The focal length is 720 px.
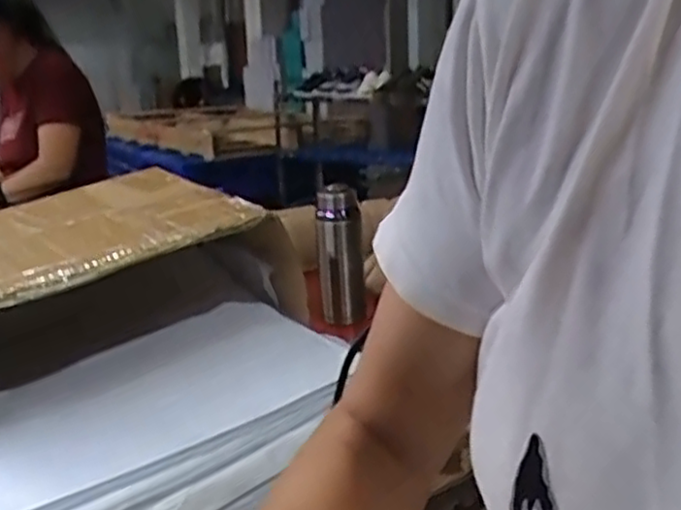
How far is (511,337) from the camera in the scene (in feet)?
0.837

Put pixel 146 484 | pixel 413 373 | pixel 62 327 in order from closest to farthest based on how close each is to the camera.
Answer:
pixel 413 373
pixel 146 484
pixel 62 327

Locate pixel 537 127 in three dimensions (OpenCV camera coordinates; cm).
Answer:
(6.5, -4.2, 23.8)

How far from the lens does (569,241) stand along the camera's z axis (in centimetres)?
22.9

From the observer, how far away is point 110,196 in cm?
89.0

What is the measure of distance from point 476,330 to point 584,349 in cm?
6.8

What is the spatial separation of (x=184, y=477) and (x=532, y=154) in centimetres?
52.6

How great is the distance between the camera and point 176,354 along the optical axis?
856 millimetres

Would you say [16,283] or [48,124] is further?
[48,124]

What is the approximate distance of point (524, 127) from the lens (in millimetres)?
239

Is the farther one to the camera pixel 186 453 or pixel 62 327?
pixel 62 327

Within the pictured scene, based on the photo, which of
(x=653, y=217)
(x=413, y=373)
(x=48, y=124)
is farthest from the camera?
(x=48, y=124)

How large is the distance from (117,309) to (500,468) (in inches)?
23.37

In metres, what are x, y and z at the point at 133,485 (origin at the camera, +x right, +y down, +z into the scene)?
(-0.181, 0.202, 0.631)

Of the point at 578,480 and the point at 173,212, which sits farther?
the point at 173,212

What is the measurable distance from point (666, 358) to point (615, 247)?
0.118ft

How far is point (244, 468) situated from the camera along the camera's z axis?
2.271ft

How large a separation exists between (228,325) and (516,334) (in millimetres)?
690

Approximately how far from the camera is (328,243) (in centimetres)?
122.1

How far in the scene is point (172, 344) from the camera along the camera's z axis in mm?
876

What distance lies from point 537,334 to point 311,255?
1.142 meters

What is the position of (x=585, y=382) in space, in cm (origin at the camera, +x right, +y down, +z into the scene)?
(8.0, 4.2, 23.4)

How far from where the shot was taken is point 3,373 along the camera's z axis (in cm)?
75.1
